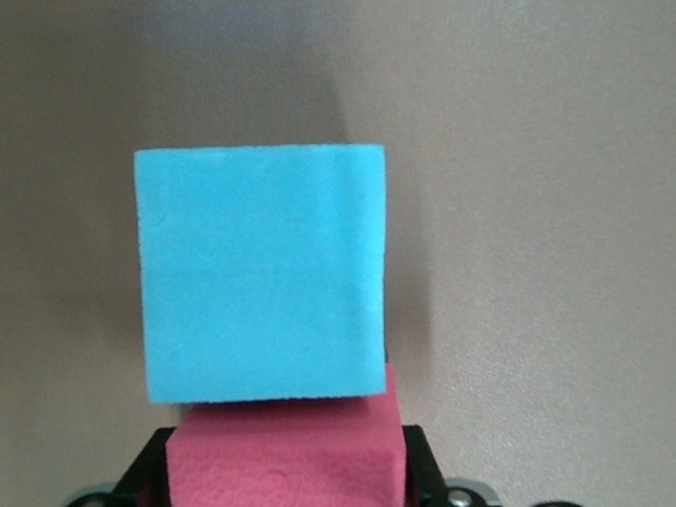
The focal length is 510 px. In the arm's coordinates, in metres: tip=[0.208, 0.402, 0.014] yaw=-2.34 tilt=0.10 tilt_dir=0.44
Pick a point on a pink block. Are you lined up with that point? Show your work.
Pink block: pixel (290, 486)
Going straight down, the gripper lands at: (290, 444)
Error right in the picture ~ 0.005 m
Error up in the picture ~ 0.008 m (as if seen from straight overhead; perspective puts the point's pixel below the landing spot)
Picture right, in the arm's axes = (cos(yaw), sin(yaw)) = (cos(-2.34), sin(-2.34)) = (-0.696, -0.718)
Picture up, in the arm's axes = (-sin(yaw), cos(yaw)) = (0.718, -0.696)
Move = error right * picture right + error up * picture up = 0.005 * (-0.696, -0.718) + 0.008 * (0.718, -0.696) = (0.002, -0.009) m
Target = tip + move = (0.208, 0.402) + (0.002, -0.009) = (0.210, 0.393) m
Length of the move = sqrt(0.002**2 + (-0.009)**2) = 0.009 m
Lined up (within 0.02 m)? 0.009 < 0.02, so yes
